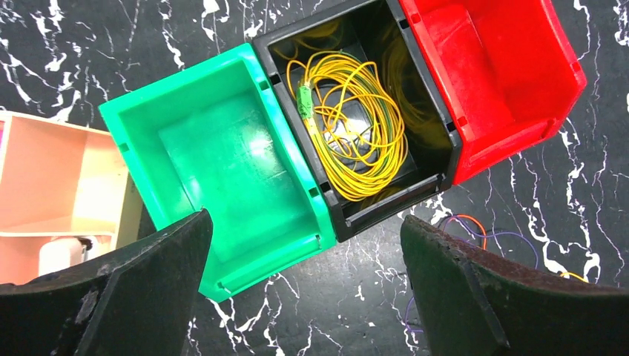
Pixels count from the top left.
From the camera's view, relative to the green tape tag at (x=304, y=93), the green bin at (x=199, y=130) is on the left.
Along the image's vertical axis, the green bin at (x=199, y=130) is displaced from the black bin at (x=361, y=27) in this direction: down.
Sliding the black bin at (x=361, y=27) over to the green tape tag would move it in the image in this vertical direction: down.
To line the red plastic bin at (x=505, y=68) up with the gripper, the robot's other arm would have to move it in this image to the left.
The black bin at (x=361, y=27) is, relative to the gripper in this image, on the right.
Along the image's vertical axis, the green bin at (x=199, y=130) is displaced from the red plastic bin at (x=505, y=68) in this direction: down.
